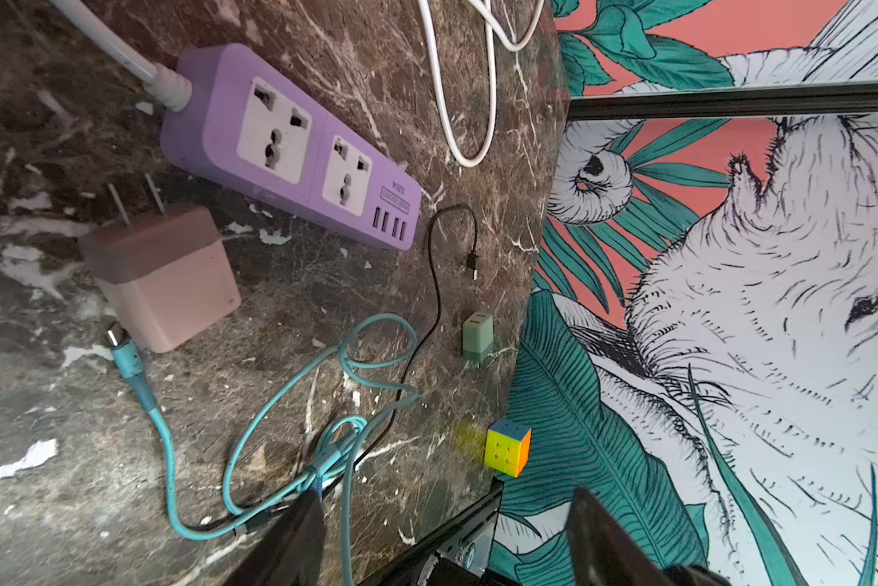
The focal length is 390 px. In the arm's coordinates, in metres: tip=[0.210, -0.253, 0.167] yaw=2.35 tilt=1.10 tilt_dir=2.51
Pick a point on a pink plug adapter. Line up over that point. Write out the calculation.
Pink plug adapter: at (156, 258)
Where the gripper would land: (130, 367)
Gap right in the image: about 0.009 m
Gap up in the image: about 0.043 m
Image right, in the arm's axes = (cos(yaw), sin(yaw)) = (cos(2.35), sin(2.35)) = (-0.703, 0.711)
Image up, in the arm's axes = (-sin(yaw), cos(yaw)) = (-0.711, -0.703)
Move = gap right * image right + gap up * image up = 0.009 * (-0.703, 0.711) + 0.043 * (-0.711, -0.703) = (-0.037, -0.024) m
New position = tip + move = (0.210, -0.253) + (-0.037, -0.024) = (0.173, -0.277) m
Length of the move = sqrt((-0.037)^2 + (-0.024)^2) = 0.044 m
Lined up to begin with (within 0.02 m)? 0.044 >= 0.02, so no
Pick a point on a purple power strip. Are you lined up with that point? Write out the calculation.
Purple power strip: at (209, 138)
Where the gripper would land: (130, 367)
Gap right in the image: about 0.036 m
Gap up in the image: about 0.083 m
Image right, in the arm's axes = (cos(yaw), sin(yaw)) = (cos(2.35), sin(2.35)) = (-0.703, 0.711)
Image up, in the arm's axes = (-sin(yaw), cos(yaw)) = (-0.711, -0.703)
Move = gap right * image right + gap up * image up = 0.036 * (-0.703, 0.711) + 0.083 * (-0.711, -0.703) = (-0.084, -0.033) m
New position = tip + move = (0.210, -0.253) + (-0.084, -0.033) = (0.126, -0.286) m
Length of the move = sqrt((-0.084)^2 + (-0.033)^2) = 0.090 m
Lined up (within 0.02 m)? 0.090 >= 0.02, so no
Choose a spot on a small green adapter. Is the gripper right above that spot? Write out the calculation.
Small green adapter: at (480, 322)
Where the gripper would land: (130, 367)
Gap right in the image: about 0.335 m
Gap up in the image: about -0.105 m, ignoring height (the point only appears above the landing spot because of the viewpoint)
Image right, in the arm's axes = (cos(yaw), sin(yaw)) = (cos(2.35), sin(2.35)) = (-0.703, 0.711)
Image up, in the arm's axes = (-sin(yaw), cos(yaw)) = (-0.711, -0.703)
Move = gap right * image right + gap up * image up = 0.335 * (-0.703, 0.711) + (-0.105) * (-0.711, -0.703) = (-0.161, 0.312) m
New position = tip + move = (0.210, -0.253) + (-0.161, 0.312) = (0.049, 0.059) m
Length of the move = sqrt((-0.161)^2 + 0.312^2) = 0.351 m
Lined up (within 0.02 m)? 0.351 >= 0.02, so no
